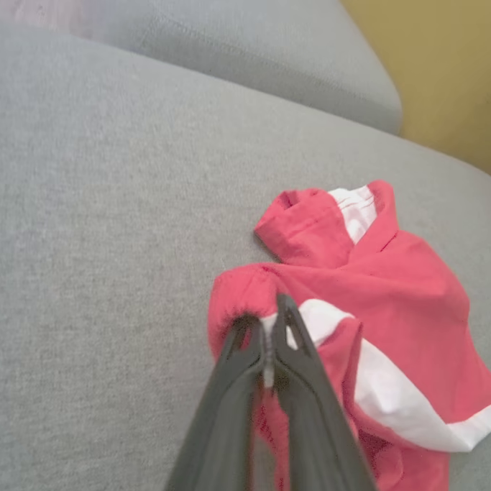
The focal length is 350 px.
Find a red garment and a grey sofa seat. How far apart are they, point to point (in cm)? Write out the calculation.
Red garment: at (377, 292), depth ≈ 19.7 cm
Grey sofa seat: at (47, 173), depth ≈ 20.0 cm
Offset in the image plane ≈ 20.0 cm
Depth offset = 20.0 - 19.7 = 0.3 cm
Total distance = √(offset in the image plane² + depth offset²) = √(20.0² + 0.3²) = 20.0 cm
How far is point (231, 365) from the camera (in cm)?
7.7
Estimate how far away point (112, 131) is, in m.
0.24
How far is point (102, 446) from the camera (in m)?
0.15
